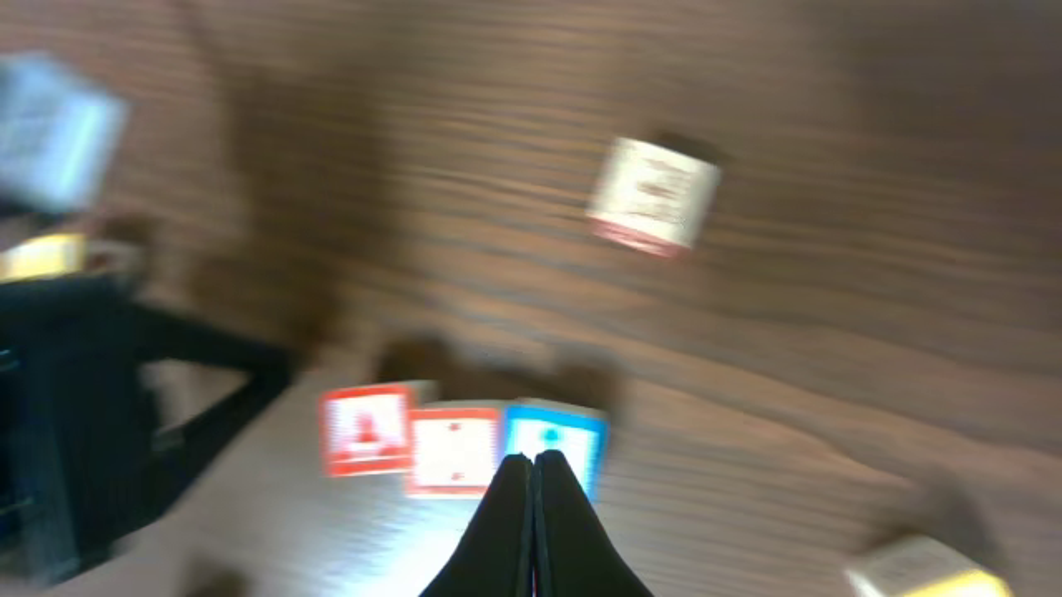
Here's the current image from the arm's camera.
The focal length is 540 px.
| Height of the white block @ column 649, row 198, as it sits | 3.1 centimeters |
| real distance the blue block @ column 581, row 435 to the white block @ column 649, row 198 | 8.3 centimeters |
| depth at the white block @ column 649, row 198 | 18.2 centimeters |
